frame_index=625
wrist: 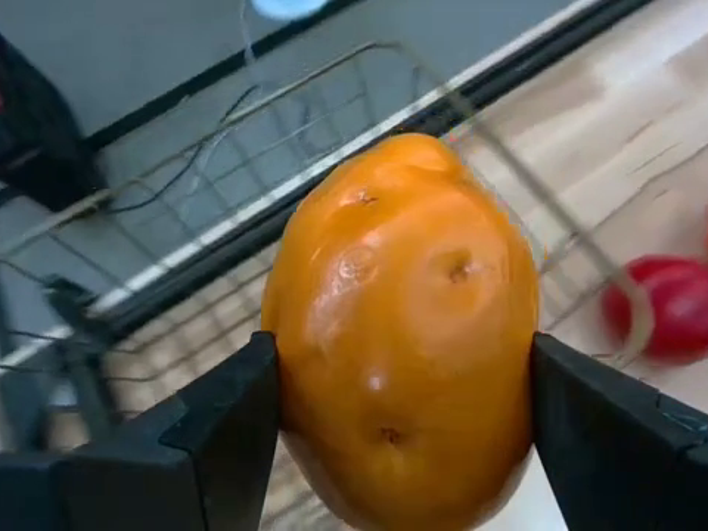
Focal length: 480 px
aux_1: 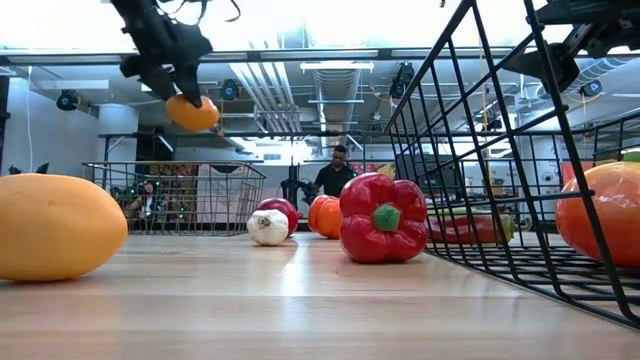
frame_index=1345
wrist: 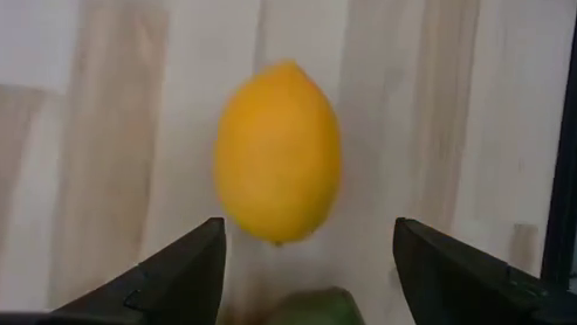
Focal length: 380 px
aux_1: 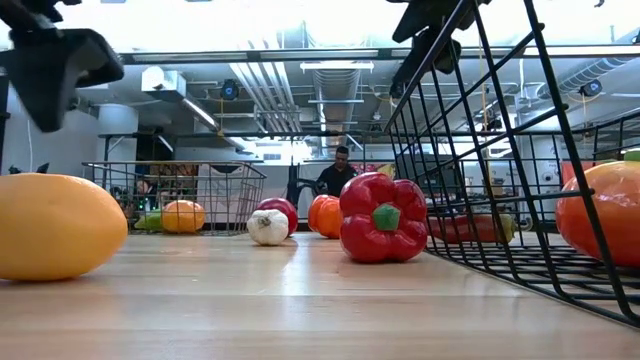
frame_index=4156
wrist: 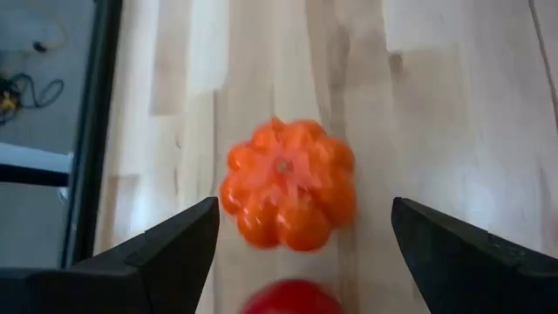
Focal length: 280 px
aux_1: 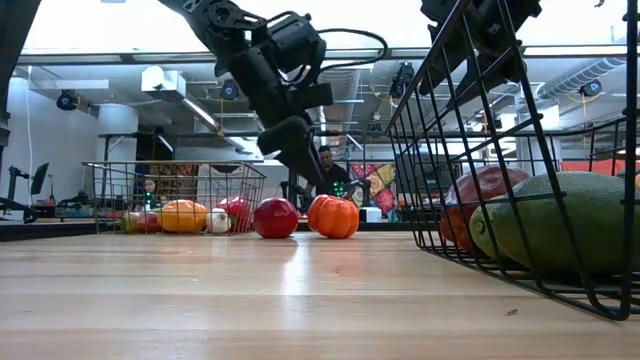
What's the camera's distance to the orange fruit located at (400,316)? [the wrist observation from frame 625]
8.6 centimetres
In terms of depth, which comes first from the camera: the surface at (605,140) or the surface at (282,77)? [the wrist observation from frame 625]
the surface at (605,140)
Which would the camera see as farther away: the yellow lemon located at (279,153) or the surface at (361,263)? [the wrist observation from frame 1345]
the surface at (361,263)
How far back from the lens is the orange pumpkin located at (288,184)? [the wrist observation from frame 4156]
14.3 centimetres
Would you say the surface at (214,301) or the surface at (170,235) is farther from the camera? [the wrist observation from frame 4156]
the surface at (214,301)
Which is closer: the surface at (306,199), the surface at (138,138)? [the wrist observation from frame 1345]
the surface at (306,199)
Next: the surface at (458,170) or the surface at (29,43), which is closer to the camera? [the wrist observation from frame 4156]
the surface at (458,170)
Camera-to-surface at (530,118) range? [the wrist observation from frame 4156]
16.4 centimetres
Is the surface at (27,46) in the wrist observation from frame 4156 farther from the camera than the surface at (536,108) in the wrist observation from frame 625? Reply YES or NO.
YES
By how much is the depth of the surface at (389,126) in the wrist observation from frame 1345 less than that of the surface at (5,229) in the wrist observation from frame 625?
120.9 centimetres
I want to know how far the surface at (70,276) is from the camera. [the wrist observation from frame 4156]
4.1 centimetres
